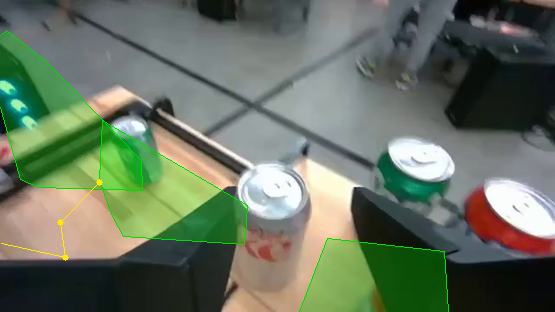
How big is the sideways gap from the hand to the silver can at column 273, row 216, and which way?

13 mm to the left.

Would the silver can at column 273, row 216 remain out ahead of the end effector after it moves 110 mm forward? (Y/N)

N.

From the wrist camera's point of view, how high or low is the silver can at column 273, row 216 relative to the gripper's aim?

57 mm down.

